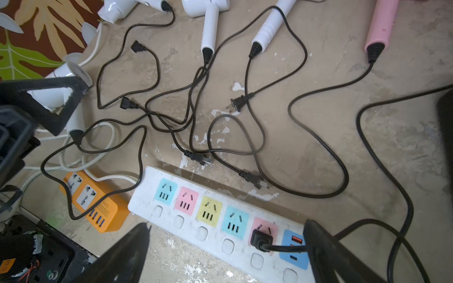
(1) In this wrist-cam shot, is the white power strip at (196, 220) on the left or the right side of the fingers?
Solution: Pretty sure it's left.
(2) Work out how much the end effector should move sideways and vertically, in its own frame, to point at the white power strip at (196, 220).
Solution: It's 1.8 in left and 4.9 in down.
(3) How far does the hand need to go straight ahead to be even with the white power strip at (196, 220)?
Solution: Approximately 4.1 in.
